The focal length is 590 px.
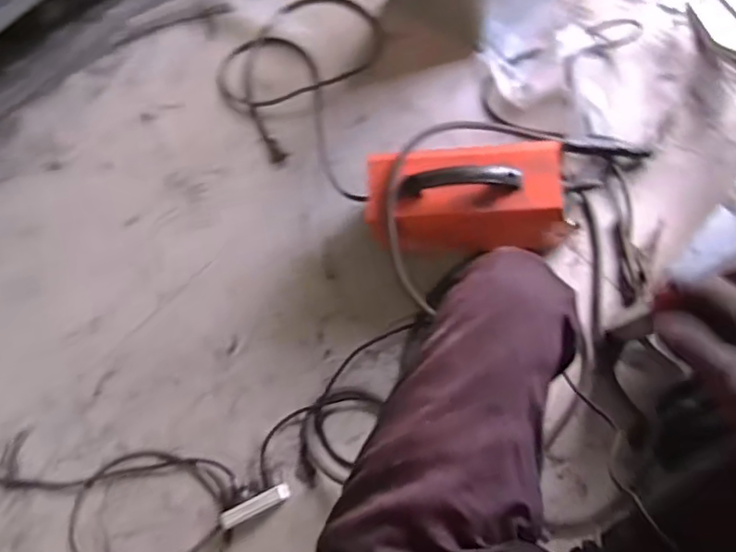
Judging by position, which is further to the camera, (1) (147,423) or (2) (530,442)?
(1) (147,423)

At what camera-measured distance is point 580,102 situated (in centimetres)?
109.1

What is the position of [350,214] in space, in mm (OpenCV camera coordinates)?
(-26, -122, 1130)

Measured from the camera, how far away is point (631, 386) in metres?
0.977

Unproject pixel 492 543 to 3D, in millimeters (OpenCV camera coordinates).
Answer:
(108, 220, 507)

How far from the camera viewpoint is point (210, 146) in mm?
1204

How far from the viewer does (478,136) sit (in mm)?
1086

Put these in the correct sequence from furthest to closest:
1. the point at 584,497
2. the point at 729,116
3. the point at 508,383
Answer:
the point at 729,116, the point at 584,497, the point at 508,383

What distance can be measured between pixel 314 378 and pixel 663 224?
697mm

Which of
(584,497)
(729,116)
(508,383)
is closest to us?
(508,383)

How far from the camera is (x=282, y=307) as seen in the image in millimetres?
1126

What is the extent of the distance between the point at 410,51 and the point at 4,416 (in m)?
1.006

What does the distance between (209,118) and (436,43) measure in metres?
0.488

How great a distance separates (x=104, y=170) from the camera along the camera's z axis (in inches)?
47.88

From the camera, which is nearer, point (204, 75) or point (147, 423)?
point (147, 423)

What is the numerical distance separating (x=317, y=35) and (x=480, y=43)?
0.340 m

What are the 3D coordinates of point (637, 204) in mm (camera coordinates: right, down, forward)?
(531, -140, 1085)

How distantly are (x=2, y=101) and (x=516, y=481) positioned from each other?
1.294m

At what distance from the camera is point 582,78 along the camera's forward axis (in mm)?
1078

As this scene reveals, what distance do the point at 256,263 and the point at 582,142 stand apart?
0.649 m

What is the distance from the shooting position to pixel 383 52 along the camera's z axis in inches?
46.69

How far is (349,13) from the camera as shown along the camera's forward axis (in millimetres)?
1214

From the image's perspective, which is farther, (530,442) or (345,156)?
(345,156)
